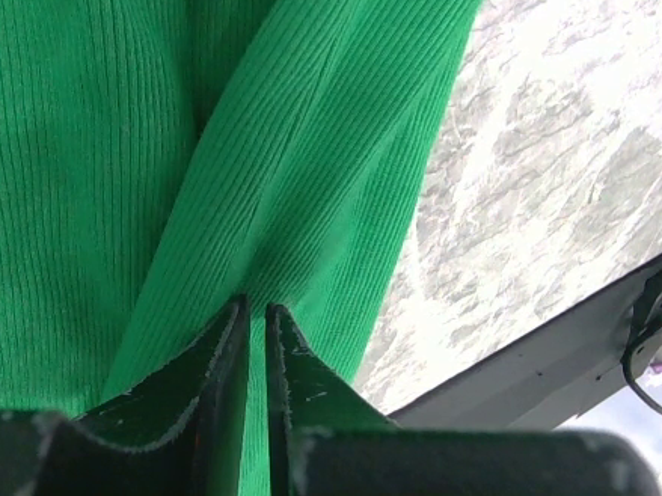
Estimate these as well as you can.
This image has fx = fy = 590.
In terms of distance from the camera, does pixel (234, 61) exceed pixel (585, 320)?
Answer:
no
What's the length of the vector from pixel (637, 83) to pixel (517, 52) in cm? No need to be exact.
Answer:
7 centimeters
Report the depth value at pixel (517, 52). (in cm) No need to be exact.
Answer:
17 centimeters
Compared to pixel (172, 107), how much farther from the lens is pixel (643, 278) in cm? No need to be exact.
Answer:
21 centimeters
How far does the camera sit from pixel (652, 85) in cm? No need to be exact.
Answer:
22 centimeters
Work out how far pixel (637, 83) is from the camera's viewpoint. (in cm) No need to be exact.
Answer:
21 centimeters
Let me check the distance from pixel (652, 85) to pixel (234, 61). (in cm) No need to be exact.
Answer:
17 centimeters
